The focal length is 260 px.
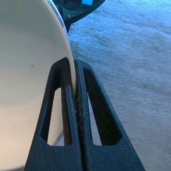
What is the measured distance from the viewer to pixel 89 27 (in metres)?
1.32

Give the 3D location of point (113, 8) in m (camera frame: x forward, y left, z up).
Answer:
(1.469, -0.154, 0.439)

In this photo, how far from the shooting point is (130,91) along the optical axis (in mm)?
1083

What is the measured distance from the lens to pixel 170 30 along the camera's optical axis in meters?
1.41

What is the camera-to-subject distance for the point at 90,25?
133.1cm

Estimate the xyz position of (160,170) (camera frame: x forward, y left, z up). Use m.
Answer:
(0.885, -0.241, -0.277)

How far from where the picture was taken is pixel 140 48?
4.193ft

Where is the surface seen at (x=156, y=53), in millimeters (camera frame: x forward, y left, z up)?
(1270, -331, 152)

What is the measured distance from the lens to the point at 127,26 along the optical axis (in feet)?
4.51

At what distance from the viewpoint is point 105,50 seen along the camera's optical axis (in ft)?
4.01

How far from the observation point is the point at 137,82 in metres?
1.12

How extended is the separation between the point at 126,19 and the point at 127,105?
587 mm

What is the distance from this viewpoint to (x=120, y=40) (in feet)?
4.23
